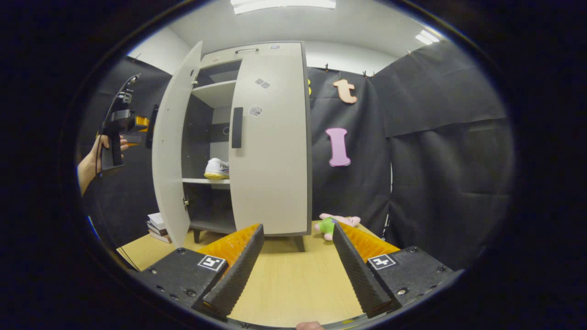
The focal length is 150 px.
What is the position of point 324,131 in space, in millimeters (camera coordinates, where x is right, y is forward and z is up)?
(215, 1001, 302)

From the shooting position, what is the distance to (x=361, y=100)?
99.4 centimetres

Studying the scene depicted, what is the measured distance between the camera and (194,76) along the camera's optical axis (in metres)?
0.404

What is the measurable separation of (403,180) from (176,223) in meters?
1.309

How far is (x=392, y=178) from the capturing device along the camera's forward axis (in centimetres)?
97.8

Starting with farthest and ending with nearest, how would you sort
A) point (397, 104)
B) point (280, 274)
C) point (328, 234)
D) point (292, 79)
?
1. point (397, 104)
2. point (328, 234)
3. point (292, 79)
4. point (280, 274)

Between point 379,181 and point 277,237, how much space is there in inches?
34.34

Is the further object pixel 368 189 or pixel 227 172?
pixel 368 189

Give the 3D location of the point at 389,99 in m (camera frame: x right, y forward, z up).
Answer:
(0.746, 0.853, 0.620)

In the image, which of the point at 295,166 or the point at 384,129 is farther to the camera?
the point at 384,129

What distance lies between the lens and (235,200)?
444 millimetres

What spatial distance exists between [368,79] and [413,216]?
4.488 feet

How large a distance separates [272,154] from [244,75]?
0.363m

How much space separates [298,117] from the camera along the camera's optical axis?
0.456 m

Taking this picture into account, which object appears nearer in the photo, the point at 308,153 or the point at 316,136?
the point at 308,153

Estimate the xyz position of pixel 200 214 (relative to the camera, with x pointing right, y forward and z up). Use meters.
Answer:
(-0.437, 0.551, -0.240)

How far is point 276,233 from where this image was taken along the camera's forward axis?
0.465m

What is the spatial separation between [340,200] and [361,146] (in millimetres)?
480

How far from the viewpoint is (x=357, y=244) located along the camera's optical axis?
0.099 m

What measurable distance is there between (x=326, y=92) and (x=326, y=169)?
0.699 m

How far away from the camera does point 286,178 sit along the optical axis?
1.517ft

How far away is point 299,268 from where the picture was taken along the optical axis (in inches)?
15.29

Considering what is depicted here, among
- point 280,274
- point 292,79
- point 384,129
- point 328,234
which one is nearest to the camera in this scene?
point 280,274
